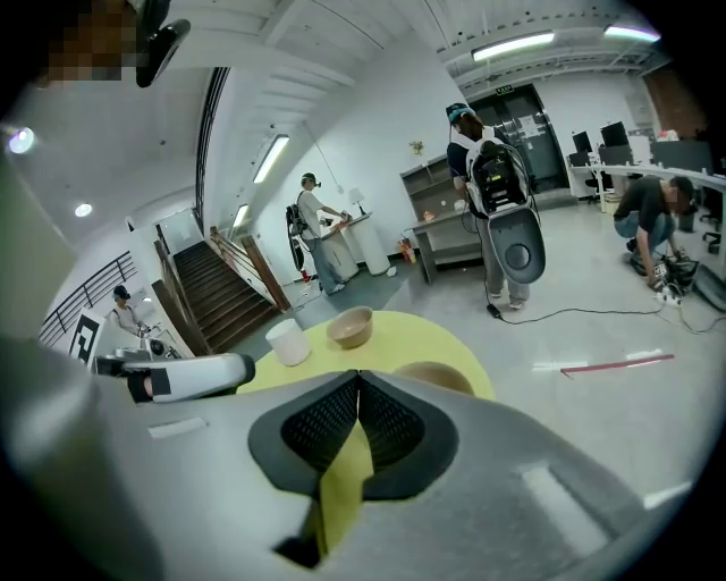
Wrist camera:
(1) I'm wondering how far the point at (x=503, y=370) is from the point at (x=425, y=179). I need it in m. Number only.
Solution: 1.82
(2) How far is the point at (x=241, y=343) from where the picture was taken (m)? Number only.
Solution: 2.01
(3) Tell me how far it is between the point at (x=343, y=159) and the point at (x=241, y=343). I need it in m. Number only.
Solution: 2.86
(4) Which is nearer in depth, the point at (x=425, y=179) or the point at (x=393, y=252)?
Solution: point at (x=425, y=179)
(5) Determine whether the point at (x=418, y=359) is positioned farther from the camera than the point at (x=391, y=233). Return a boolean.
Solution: false
